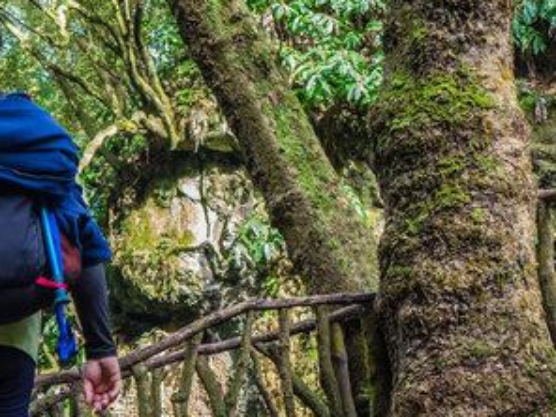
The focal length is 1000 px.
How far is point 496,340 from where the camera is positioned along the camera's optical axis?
4.13 metres

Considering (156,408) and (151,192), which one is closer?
(156,408)

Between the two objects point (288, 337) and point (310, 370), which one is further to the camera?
point (310, 370)

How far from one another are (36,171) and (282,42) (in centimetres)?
899

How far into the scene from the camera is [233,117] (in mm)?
5756

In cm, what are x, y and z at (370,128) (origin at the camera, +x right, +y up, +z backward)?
(45, 38, -483)

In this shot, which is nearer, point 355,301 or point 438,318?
point 438,318

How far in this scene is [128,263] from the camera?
38.0ft

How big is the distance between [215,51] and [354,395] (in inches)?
81.6

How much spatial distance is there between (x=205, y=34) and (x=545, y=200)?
7.21ft

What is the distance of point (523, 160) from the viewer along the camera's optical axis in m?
4.53

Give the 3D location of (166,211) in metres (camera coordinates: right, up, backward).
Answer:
(-1.28, -0.05, -11.80)

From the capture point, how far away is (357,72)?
1068cm

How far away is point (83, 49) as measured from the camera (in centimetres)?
1300

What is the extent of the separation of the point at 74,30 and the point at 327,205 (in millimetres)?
10118

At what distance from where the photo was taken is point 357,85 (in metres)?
10.6

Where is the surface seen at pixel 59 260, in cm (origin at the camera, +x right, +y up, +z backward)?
(-57, -14, -267)

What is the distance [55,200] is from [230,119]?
311 centimetres

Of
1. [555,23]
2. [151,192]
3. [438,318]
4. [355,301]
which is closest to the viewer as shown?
[438,318]

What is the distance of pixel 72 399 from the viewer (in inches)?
184

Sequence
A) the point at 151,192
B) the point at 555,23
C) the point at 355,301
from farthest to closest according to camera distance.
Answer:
1. the point at 151,192
2. the point at 555,23
3. the point at 355,301

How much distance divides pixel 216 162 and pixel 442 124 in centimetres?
762

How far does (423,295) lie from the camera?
4280 millimetres
